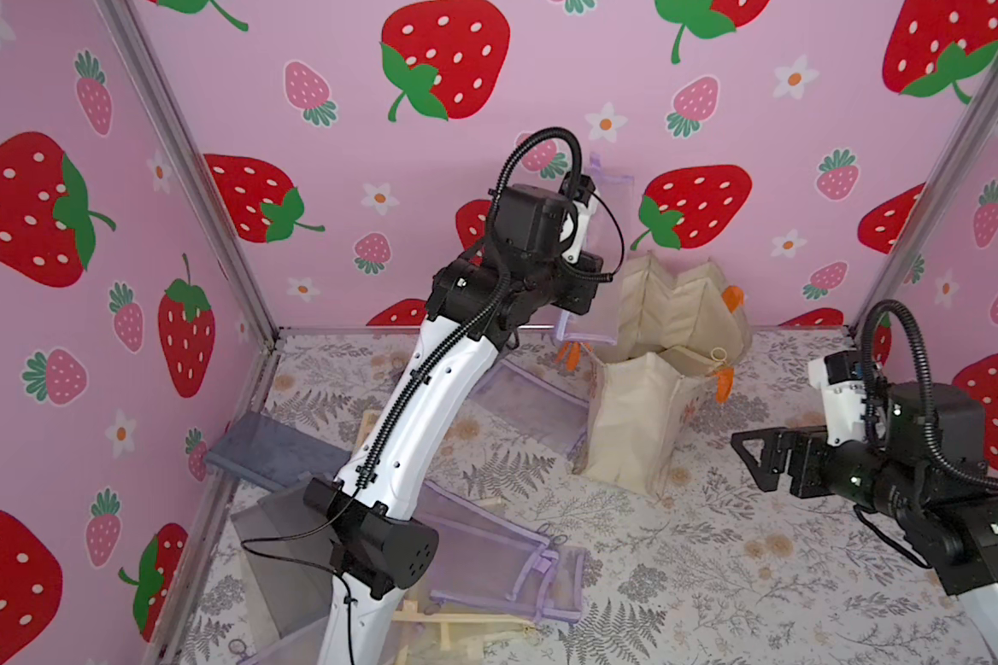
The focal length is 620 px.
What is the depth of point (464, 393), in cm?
57.4
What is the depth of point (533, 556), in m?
0.92
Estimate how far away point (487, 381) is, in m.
1.15
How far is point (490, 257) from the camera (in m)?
0.61
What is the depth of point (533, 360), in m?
1.20
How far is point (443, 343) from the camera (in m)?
0.54
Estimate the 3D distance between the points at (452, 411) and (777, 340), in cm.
87.8
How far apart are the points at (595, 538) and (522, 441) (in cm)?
21.4
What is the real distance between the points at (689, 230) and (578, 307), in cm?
49.3
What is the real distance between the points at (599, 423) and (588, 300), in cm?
30.4
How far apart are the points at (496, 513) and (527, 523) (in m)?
0.05
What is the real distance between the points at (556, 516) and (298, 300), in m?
0.66
